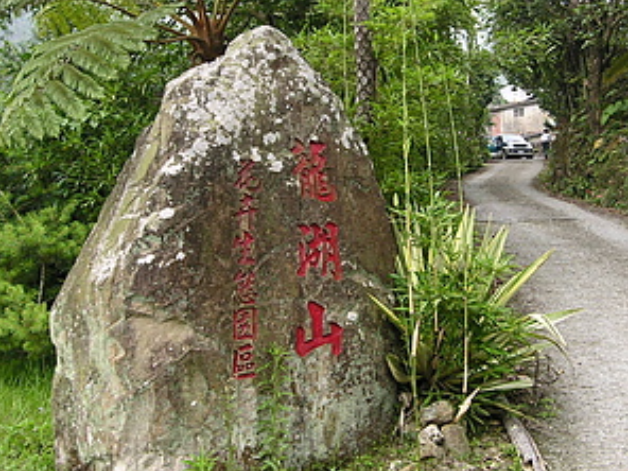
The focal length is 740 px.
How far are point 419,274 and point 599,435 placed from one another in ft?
4.52

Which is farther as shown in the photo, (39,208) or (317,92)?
(39,208)

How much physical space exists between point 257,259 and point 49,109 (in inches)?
75.0

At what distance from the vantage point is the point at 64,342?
4.02 meters

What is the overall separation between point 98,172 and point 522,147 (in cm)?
2656

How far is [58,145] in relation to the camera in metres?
6.45

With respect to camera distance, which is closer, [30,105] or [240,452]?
[240,452]

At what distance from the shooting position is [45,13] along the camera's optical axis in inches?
224

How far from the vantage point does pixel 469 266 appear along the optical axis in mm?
4479

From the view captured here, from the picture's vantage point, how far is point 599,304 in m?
6.56

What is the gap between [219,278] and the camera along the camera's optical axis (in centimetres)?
383

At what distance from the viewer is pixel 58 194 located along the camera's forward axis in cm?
661

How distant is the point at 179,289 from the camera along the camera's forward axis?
3.75 metres

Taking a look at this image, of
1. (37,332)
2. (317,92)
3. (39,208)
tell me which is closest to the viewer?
(317,92)

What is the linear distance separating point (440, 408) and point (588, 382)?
1.39 meters

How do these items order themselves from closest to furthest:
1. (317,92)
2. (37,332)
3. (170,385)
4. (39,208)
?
(170,385) < (317,92) < (37,332) < (39,208)

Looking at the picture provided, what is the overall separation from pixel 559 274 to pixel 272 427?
15.4ft

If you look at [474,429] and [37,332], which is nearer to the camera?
[474,429]

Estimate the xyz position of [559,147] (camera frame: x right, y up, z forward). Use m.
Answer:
(6.05, 2.18, 17.82)

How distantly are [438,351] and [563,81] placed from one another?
604 inches

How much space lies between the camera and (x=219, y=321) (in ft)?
12.5

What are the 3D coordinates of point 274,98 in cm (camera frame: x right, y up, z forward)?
(-22, 78, 418)

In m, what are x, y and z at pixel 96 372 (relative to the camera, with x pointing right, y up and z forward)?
(-1.07, -0.67, 3.80)
